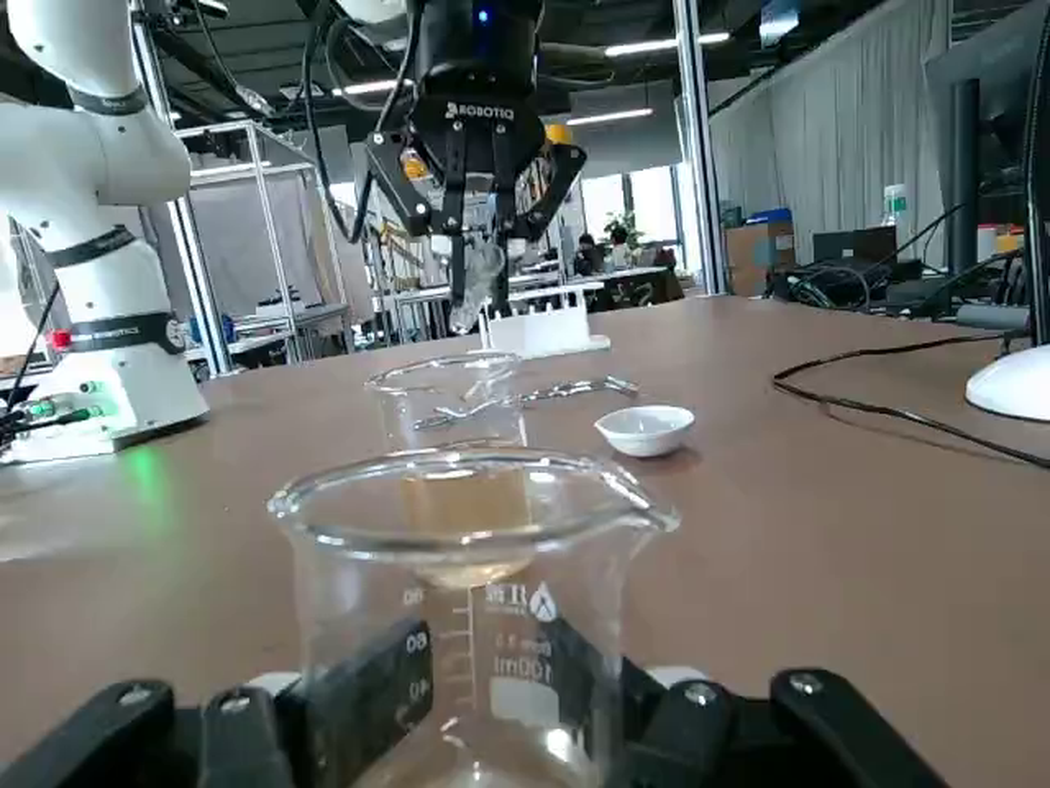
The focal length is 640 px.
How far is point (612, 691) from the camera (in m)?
0.107
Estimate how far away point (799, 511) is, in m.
0.328
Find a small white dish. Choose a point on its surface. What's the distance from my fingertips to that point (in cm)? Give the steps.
Where the fingertips would meet: pixel (492, 619), depth ~ 15.6 cm
Small white dish: pixel (650, 430), depth ~ 44.9 cm
Forward = object depth - fingertip depth = 44.9 - 15.6 = 29.3 cm
Right of the fingertips ~ 9.6 cm
Down from the fingertips ~ -3.0 cm
Straight-line distance = sqrt(forward**2 + right**2 + down**2) = sqrt(29.3**2 + 9.6**2 + (-3.0)**2) = 31.0 cm
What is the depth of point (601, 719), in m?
0.097
